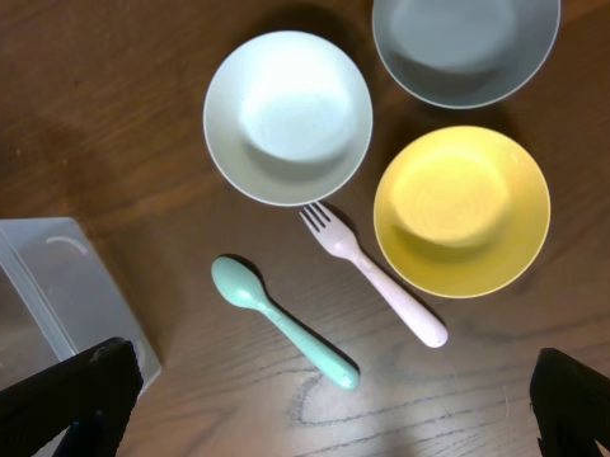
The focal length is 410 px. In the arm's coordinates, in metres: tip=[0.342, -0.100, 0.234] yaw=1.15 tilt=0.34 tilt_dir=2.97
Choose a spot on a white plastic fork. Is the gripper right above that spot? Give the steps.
White plastic fork: pixel (331, 232)
Going straight down, the gripper lands at: (357, 241)
Gap right in the picture: about -0.021 m
Gap up in the picture: about 0.007 m
Picture right, in the arm's axes = (cos(yaw), sin(yaw)) = (cos(1.15), sin(1.15)) = (0.408, 0.913)
Picture up, in the arm's axes = (-sin(yaw), cos(yaw)) = (-0.913, 0.408)
Move = gap right * picture right + gap up * picture up = -0.021 * (0.408, 0.913) + 0.007 * (-0.913, 0.408) = (-0.015, -0.016) m
New position = tip + move = (0.342, -0.100) + (-0.015, -0.016) = (0.327, -0.116) m
Length of the move = sqrt((-0.015)^2 + (-0.016)^2) = 0.022 m
Lined up (within 0.02 m)? 0.022 >= 0.02, so no
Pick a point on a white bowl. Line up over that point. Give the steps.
White bowl: pixel (289, 107)
Going straight down, the gripper lands at: (357, 241)
Gap right in the picture: about -0.056 m
Gap up in the picture: about 0.108 m
Picture right, in the arm's axes = (cos(yaw), sin(yaw)) = (cos(1.15), sin(1.15)) = (0.408, 0.913)
Picture up, in the arm's axes = (-sin(yaw), cos(yaw)) = (-0.913, 0.408)
Move = gap right * picture right + gap up * picture up = -0.056 * (0.408, 0.913) + 0.108 * (-0.913, 0.408) = (-0.121, -0.007) m
New position = tip + move = (0.342, -0.100) + (-0.121, -0.007) = (0.221, -0.107) m
Length of the move = sqrt((-0.121)^2 + (-0.007)^2) = 0.121 m
Lined up to begin with (within 0.02 m)? 0.121 >= 0.02, so no
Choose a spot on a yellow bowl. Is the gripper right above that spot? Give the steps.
Yellow bowl: pixel (461, 197)
Going straight down, the gripper lands at: (357, 241)
Gap right in the picture: about 0.082 m
Gap up in the picture: about 0.037 m
Picture right, in the arm's axes = (cos(yaw), sin(yaw)) = (cos(1.15), sin(1.15)) = (0.408, 0.913)
Picture up, in the arm's axes = (-sin(yaw), cos(yaw)) = (-0.913, 0.408)
Move = gap right * picture right + gap up * picture up = 0.082 * (0.408, 0.913) + 0.037 * (-0.913, 0.408) = (0.000, 0.090) m
New position = tip + move = (0.342, -0.100) + (0.000, 0.090) = (0.342, -0.010) m
Length of the move = sqrt(0.000^2 + 0.090^2) = 0.090 m
Lined up (within 0.02 m)? 0.090 >= 0.02, so no
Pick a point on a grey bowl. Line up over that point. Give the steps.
Grey bowl: pixel (464, 48)
Going straight down, the gripper lands at: (357, 241)
Gap right in the picture: about 0.079 m
Gap up in the picture: about 0.148 m
Picture right, in the arm's axes = (cos(yaw), sin(yaw)) = (cos(1.15), sin(1.15)) = (0.408, 0.913)
Picture up, in the arm's axes = (-sin(yaw), cos(yaw)) = (-0.913, 0.408)
Move = gap right * picture right + gap up * picture up = 0.079 * (0.408, 0.913) + 0.148 * (-0.913, 0.408) = (-0.103, 0.133) m
New position = tip + move = (0.342, -0.100) + (-0.103, 0.133) = (0.239, 0.033) m
Length of the move = sqrt((-0.103)^2 + 0.133^2) = 0.168 m
Lined up to begin with (within 0.02 m)? 0.168 >= 0.02, so no
